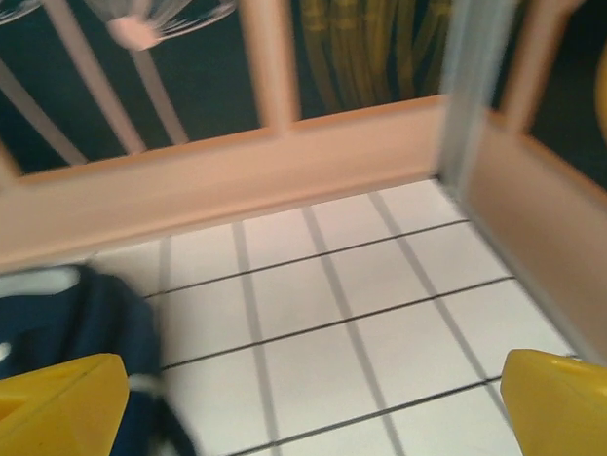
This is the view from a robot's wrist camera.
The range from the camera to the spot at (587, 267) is 39.0 cm.
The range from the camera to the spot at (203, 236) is 52.6 cm.
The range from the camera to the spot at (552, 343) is 37.2 cm.
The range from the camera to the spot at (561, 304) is 40.2 cm.
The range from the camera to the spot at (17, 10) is 36.7 cm.
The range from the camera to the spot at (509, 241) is 48.0 cm.
